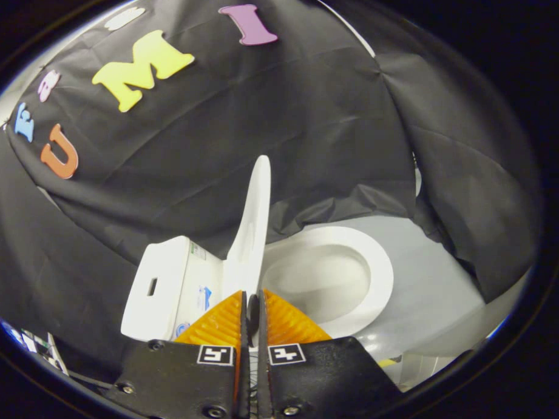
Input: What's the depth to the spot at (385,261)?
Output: Approximately 0.41m
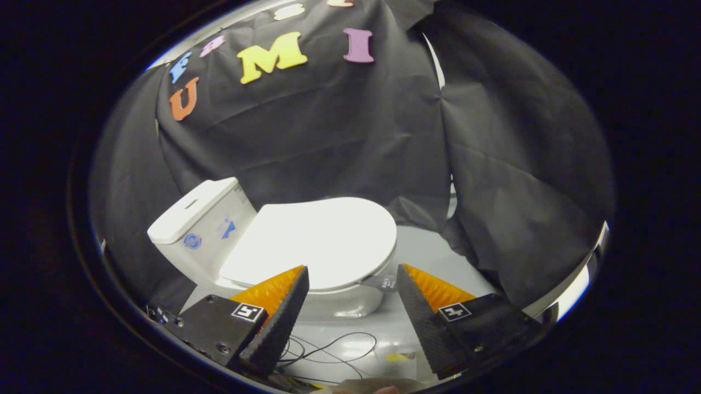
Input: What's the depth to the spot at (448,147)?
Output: Approximately 0.81m
